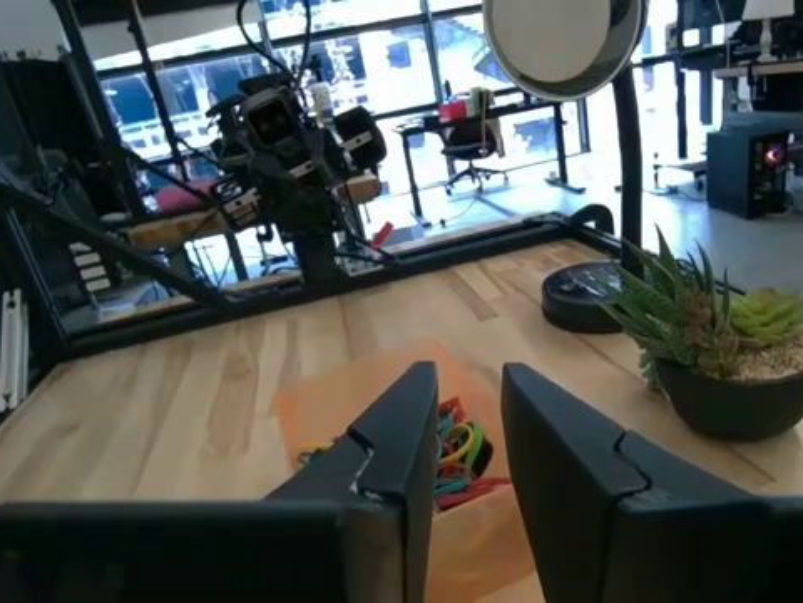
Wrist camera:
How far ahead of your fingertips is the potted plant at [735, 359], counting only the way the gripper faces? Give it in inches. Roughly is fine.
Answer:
Around 8 in.
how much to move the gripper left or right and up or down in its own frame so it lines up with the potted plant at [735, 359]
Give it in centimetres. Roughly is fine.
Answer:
18 cm right, then 10 cm down.
